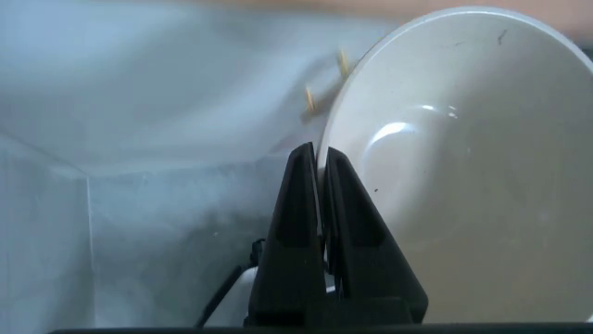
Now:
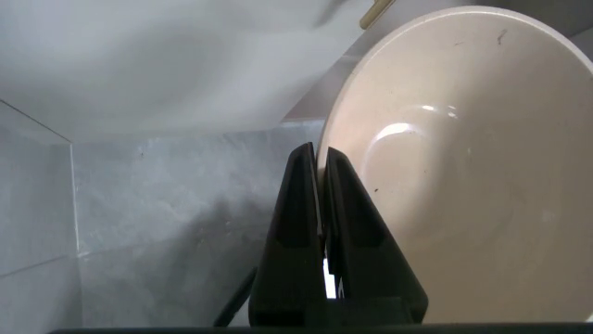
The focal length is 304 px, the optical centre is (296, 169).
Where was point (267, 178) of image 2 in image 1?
[252, 199]
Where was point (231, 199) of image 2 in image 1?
[221, 217]
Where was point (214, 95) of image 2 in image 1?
[206, 147]
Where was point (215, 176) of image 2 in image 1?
[207, 199]
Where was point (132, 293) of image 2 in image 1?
[138, 299]
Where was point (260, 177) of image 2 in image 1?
[246, 199]
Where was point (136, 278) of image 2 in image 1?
[141, 286]
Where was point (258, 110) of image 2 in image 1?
[241, 152]
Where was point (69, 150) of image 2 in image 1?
[85, 180]
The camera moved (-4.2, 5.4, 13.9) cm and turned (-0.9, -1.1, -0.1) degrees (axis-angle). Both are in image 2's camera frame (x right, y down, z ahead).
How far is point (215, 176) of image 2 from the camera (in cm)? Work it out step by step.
Same point in image 1: (207, 199)
Lens distortion: small
With the camera's turn undone = (207, 199) rotated by (0.9, 1.1, 0.1) degrees = (213, 194)
Disparity in y = 194 - 176 = 18 px
Pixels from centre = 194 - 169 = 25 px
Depth = (focal length * move down - pixels from centre * move ahead) / disparity = (304 * 5.4 - 25 * 13.9) / 18 = (1641.6 - 347.5) / 18 = 1294.1 / 18 = 71.9 cm
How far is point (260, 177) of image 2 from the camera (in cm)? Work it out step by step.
Same point in image 1: (246, 199)
Lens distortion: small
With the camera's turn undone = (246, 199) rotated by (0.9, 1.1, 0.1) degrees = (252, 194)
Disparity in y = 194 - 177 = 17 px
Pixels from centre = 194 - 169 = 25 px
Depth = (focal length * move down - pixels from centre * move ahead) / disparity = (304 * 5.4 - 25 * 13.9) / 17 = (1641.6 - 347.5) / 17 = 1294.1 / 17 = 76.1 cm
